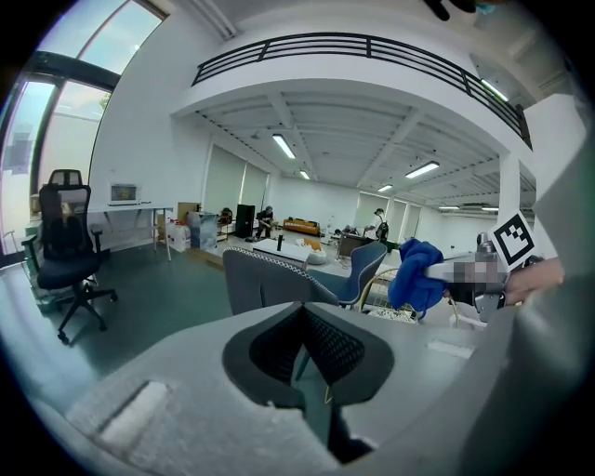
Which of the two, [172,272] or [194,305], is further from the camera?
[172,272]

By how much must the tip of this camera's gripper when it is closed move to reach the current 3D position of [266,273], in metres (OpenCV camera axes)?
(-0.094, 0.047, 0.248)

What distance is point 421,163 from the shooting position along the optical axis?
7.807 ft

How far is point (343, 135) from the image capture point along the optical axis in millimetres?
2313

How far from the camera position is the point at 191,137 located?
2.107 meters

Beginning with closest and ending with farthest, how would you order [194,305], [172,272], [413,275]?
[413,275], [194,305], [172,272]

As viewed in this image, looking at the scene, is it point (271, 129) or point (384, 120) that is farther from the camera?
point (271, 129)

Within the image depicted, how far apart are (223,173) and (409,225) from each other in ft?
21.243

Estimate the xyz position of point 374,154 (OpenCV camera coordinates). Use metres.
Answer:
(1.794, -1.936, 2.866)

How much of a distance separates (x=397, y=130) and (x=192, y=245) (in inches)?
173.84

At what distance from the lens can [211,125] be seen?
2391 mm

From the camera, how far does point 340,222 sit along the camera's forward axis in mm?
5016

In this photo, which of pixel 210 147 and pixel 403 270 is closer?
pixel 403 270

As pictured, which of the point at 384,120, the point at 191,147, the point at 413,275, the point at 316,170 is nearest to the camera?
the point at 413,275

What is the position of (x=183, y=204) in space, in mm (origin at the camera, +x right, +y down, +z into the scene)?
(-2453, -654, 2476)

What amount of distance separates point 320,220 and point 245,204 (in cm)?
278.4

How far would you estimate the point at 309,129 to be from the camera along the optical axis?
2.343 meters

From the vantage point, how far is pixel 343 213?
4935mm

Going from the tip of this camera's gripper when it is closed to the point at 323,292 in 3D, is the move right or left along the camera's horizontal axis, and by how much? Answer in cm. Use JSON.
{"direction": "right", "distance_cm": 5.7}

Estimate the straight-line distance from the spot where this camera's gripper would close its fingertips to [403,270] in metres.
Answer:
0.188

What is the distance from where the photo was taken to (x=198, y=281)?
4.467 ft

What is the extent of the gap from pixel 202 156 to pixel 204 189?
757mm

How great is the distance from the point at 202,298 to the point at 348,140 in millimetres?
3592

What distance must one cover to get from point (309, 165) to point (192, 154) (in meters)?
3.378

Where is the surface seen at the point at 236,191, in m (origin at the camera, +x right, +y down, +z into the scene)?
(-1.999, -1.404, 4.201)

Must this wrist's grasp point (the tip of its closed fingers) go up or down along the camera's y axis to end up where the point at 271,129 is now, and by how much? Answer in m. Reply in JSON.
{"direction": "up", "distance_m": 2.235}

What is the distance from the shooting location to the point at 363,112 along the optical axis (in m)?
1.595
